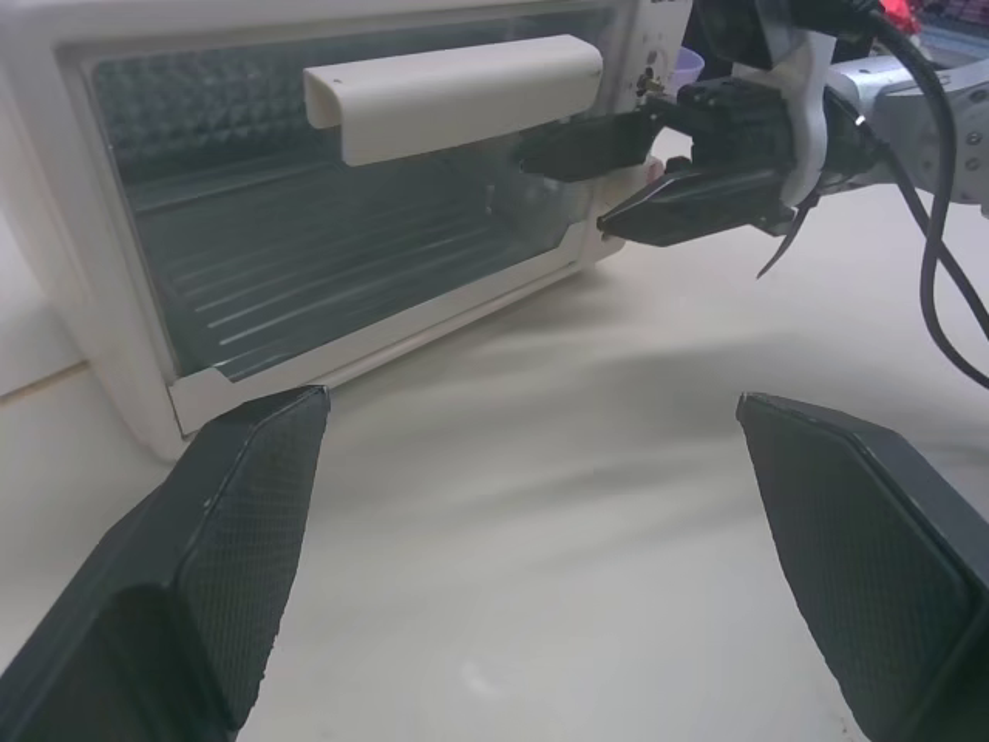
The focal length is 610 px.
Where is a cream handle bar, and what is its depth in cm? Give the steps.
Location: (456, 93)
Edges: (449, 50), (462, 143)
Span in pixels = sqrt((462 - 449)**2 + (143 - 50)**2) = 94 px
Real span ~ 3.1 cm
Depth = focal length * real span / span in pixels = 610 * 3.1 / 94 = 20.1 cm
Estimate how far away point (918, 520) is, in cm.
6.3
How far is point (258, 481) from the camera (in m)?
0.07
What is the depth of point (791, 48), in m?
0.23
